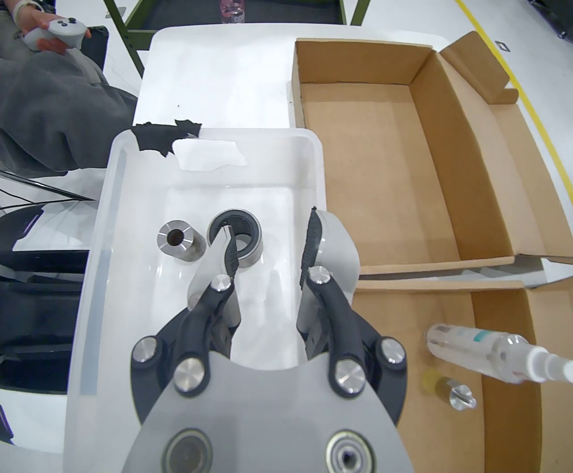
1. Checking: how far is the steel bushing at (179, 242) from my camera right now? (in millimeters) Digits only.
232
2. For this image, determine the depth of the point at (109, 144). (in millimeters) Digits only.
374
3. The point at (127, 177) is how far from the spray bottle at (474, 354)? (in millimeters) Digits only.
368
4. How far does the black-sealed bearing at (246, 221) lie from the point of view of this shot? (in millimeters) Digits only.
209
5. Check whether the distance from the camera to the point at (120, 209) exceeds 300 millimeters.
No
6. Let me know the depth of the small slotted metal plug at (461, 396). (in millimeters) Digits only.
183
